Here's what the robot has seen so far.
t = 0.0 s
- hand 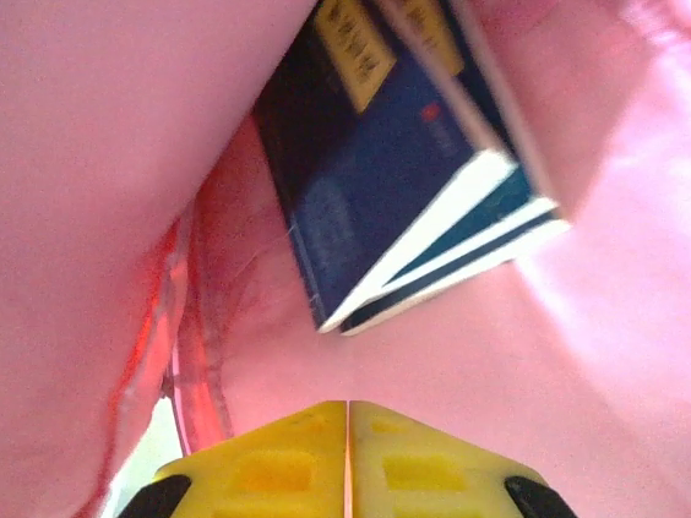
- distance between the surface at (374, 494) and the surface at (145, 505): 2.8 centimeters
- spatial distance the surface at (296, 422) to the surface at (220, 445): 1.3 centimeters
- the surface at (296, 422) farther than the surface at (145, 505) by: 2.3 centimeters
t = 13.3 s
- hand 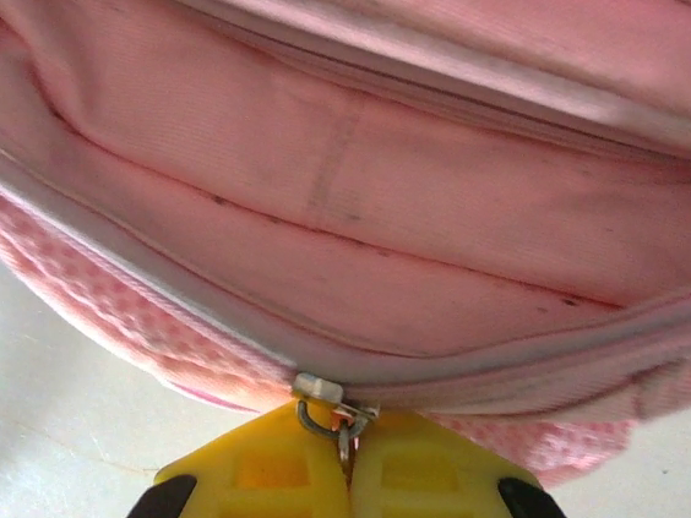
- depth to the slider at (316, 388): 8.7 centimeters
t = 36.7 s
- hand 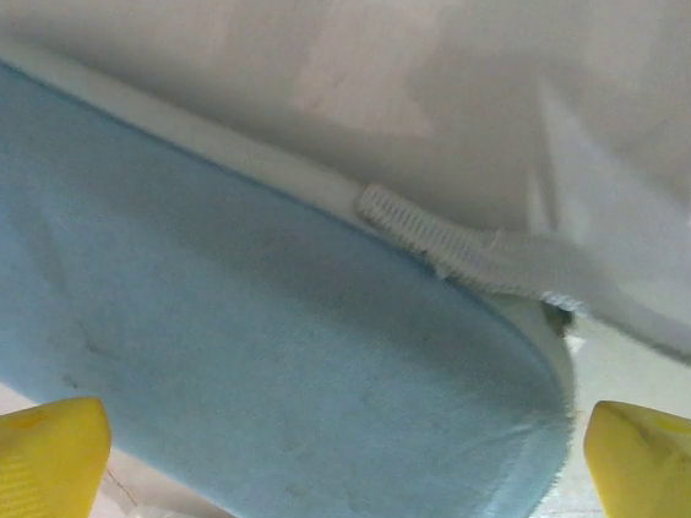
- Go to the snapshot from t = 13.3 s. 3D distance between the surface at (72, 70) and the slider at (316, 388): 9.8 centimeters
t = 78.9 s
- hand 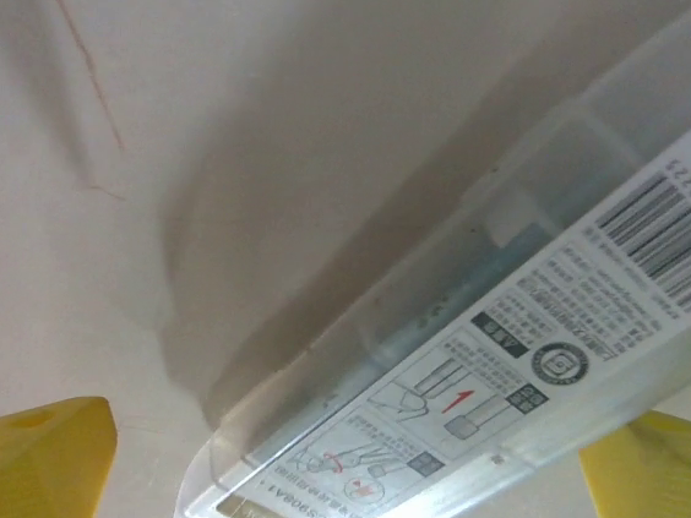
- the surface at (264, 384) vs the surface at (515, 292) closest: the surface at (515, 292)
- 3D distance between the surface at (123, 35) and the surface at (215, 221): 3.2 centimeters
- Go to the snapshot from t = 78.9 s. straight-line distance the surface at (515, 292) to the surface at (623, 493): 4.5 centimeters
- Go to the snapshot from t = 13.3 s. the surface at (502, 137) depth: 11.7 centimeters
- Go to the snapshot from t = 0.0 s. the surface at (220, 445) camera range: 7.3 centimeters
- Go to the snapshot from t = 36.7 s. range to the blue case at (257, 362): 9.3 centimeters
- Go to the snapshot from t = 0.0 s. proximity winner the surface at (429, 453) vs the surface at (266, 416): the surface at (429, 453)
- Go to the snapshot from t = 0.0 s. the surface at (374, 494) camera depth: 6.1 centimeters
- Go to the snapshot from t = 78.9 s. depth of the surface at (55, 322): 10.0 centimeters
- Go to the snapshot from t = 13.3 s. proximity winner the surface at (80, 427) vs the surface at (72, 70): the surface at (72, 70)
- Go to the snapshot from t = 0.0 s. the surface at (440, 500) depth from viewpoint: 6.0 centimeters
